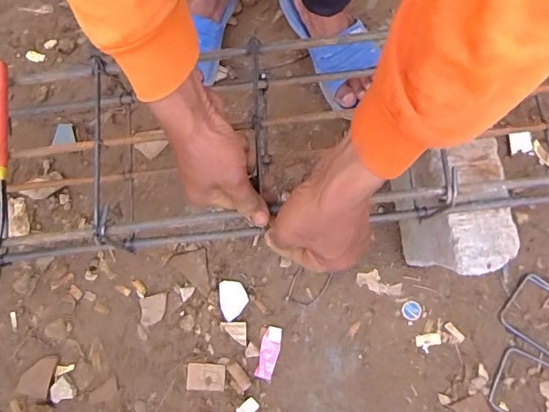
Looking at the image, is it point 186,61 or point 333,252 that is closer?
point 186,61

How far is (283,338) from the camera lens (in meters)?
0.643

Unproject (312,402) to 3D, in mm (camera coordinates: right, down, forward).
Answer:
(54, 275, 618)

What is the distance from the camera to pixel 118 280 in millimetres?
666

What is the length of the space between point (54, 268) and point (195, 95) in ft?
1.521

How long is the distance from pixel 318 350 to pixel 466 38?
1.673ft

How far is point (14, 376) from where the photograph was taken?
622mm

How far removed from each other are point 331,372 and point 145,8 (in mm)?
530

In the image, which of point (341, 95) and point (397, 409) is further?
point (341, 95)

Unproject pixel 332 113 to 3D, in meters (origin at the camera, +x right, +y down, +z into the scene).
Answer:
(0.057, -0.091, 0.434)

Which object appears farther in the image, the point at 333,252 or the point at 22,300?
the point at 22,300

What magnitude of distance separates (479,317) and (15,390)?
26.37 inches

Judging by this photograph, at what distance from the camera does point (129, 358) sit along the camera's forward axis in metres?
0.639

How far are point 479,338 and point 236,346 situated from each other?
35.2cm

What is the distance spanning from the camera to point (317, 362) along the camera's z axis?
63.4 centimetres

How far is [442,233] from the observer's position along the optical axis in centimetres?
50.4

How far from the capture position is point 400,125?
10.34 inches

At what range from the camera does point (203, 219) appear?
0.424 m

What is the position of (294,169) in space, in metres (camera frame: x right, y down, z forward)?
(0.032, -0.058, 0.706)

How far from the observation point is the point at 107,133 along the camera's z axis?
0.725 meters

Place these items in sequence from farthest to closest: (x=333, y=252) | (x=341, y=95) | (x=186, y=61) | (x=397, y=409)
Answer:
(x=341, y=95) > (x=397, y=409) > (x=333, y=252) > (x=186, y=61)

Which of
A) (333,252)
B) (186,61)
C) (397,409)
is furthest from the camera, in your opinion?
(397,409)

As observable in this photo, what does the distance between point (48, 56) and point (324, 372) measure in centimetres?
68.1
